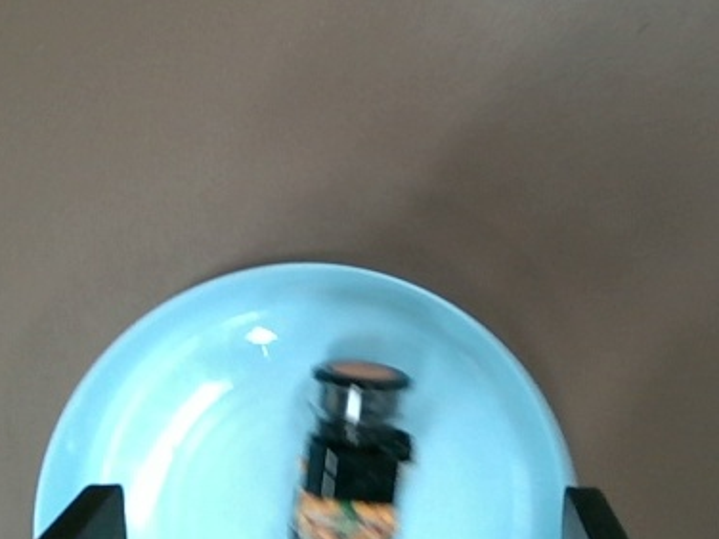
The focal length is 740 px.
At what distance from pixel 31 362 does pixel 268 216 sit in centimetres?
10.1

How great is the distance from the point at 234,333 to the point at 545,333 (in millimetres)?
116

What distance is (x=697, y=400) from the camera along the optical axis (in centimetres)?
28.1

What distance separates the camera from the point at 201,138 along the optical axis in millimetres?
275

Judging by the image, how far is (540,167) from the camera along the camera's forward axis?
0.910ft

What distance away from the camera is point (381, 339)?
0.269 m

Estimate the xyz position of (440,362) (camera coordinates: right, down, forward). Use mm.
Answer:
(30, 34, 269)

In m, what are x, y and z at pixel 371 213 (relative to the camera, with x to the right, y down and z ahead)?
(0.005, -0.021, 0.277)

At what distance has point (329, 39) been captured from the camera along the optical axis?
0.275 meters

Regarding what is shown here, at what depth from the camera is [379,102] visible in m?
0.276

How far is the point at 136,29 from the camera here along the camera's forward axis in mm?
273

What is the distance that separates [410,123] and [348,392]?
10.2 cm

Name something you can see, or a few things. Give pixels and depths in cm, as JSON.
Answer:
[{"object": "switch", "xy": [348, 478], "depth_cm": 24.6}, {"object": "blue plate", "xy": [157, 431], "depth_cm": 26.9}]

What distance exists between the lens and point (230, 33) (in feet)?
0.899

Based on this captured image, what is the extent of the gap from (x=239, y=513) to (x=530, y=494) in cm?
10.5
